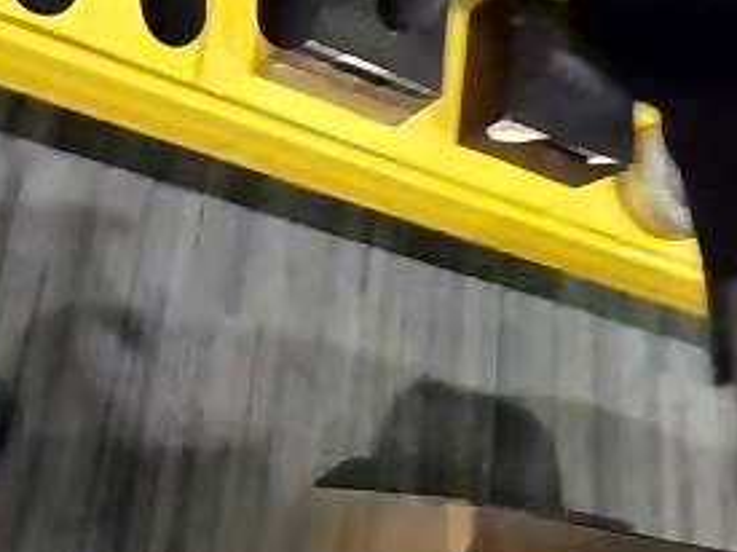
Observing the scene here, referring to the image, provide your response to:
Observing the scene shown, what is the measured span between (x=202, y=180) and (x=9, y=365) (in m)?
0.218

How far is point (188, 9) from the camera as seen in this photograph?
0.167 m

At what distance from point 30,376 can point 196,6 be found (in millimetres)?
500

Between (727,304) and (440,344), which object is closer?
(727,304)

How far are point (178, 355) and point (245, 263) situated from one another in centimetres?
9.6

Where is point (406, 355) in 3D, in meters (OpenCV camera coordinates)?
(0.030, 0.069, 0.752)

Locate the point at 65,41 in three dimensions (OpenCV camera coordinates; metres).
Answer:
(-0.162, -0.126, 0.426)

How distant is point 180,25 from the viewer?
0.174 meters

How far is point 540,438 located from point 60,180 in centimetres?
49.6

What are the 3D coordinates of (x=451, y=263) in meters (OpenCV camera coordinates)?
(0.074, -0.012, 0.798)

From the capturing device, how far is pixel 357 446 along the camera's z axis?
0.716 m

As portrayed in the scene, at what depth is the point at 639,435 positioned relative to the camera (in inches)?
34.61

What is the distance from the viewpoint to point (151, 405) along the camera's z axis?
0.633 metres

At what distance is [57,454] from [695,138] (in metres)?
0.601

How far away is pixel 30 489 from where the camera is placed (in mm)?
586

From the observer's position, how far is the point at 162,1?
0.162 m

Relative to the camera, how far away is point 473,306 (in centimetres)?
79.6

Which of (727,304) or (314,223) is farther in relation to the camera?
(314,223)

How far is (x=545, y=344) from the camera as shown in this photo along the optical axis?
32.87 inches

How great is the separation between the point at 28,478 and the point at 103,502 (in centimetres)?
5.9
